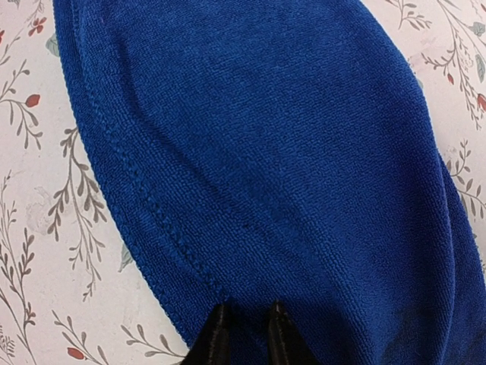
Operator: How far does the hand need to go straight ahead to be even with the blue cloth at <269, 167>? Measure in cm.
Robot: ~2.6cm
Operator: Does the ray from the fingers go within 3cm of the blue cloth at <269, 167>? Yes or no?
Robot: no
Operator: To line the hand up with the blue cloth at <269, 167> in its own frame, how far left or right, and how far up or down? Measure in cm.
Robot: right: 0.8cm, up: 5.1cm
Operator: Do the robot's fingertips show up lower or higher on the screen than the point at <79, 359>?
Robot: higher
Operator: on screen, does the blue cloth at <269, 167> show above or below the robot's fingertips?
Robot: above
